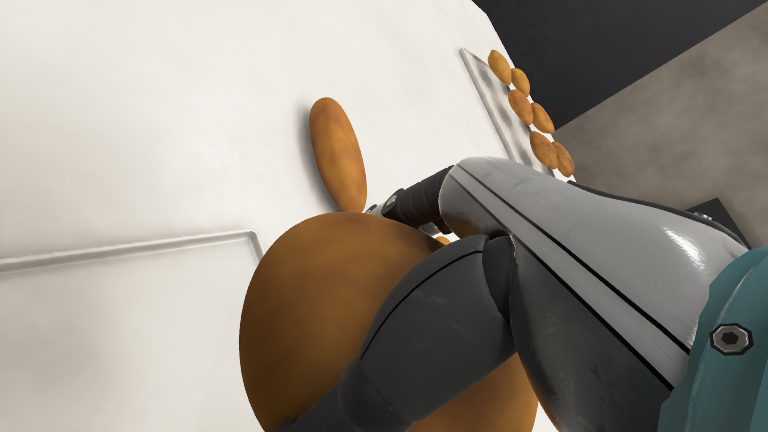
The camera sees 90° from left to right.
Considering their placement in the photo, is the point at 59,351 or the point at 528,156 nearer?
the point at 59,351

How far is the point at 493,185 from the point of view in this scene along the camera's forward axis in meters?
0.10

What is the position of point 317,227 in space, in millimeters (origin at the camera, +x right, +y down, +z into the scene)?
(-26, 4, 148)

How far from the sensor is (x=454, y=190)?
119mm

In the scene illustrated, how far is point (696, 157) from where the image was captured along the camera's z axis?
181.1 centimetres

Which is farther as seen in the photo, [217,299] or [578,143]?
[578,143]

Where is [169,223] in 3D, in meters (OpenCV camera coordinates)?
(-0.185, 0.006, 0.331)

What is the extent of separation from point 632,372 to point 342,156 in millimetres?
439

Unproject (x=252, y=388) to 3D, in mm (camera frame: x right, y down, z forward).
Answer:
(-42, 55, 122)

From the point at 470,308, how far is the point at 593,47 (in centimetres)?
284.8

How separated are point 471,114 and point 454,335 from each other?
1.02 meters

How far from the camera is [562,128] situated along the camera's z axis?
87.64 inches

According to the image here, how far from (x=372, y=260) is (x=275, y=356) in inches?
1.67

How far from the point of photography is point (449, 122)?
2.936 ft

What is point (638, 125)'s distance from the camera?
1.98m

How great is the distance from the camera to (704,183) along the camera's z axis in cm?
178.6

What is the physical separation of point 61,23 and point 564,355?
0.47 m

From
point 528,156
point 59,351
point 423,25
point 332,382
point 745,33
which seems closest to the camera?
point 332,382

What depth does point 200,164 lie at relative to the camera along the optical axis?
0.38 meters

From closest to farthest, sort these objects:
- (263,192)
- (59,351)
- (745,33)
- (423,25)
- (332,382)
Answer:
1. (332,382)
2. (59,351)
3. (263,192)
4. (423,25)
5. (745,33)

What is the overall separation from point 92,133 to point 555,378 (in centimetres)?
38.5

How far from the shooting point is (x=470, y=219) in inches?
4.18
